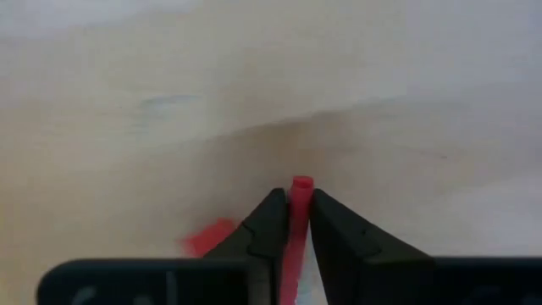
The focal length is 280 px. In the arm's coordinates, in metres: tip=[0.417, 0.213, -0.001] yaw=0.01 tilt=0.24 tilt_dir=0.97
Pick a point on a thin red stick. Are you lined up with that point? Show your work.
Thin red stick: pixel (302, 184)
Going straight down, the gripper lands at: (298, 202)
Error right in the picture ≈ -0.001 m
Error up in the picture ≈ 0.009 m
Picture right, in the arm's axes = (cos(yaw), sin(yaw)) = (cos(0.01), sin(0.01)) = (1.000, 0.010)
Picture up, in the arm's axes = (-sin(yaw), cos(yaw)) = (-0.010, 1.000)
Move = error right × picture right + error up × picture up = -0.001 × (1.000, 0.010) + 0.009 × (-0.010, 1.000) = (-0.001, 0.009) m
Goal = tip + move = (0.417, 0.213) + (-0.001, 0.009) = (0.416, 0.222) m
Length of the move = √((-0.001)² + 0.009²) = 0.009 m
Lined up (within 0.02 m)? 0.009 < 0.02, so yes
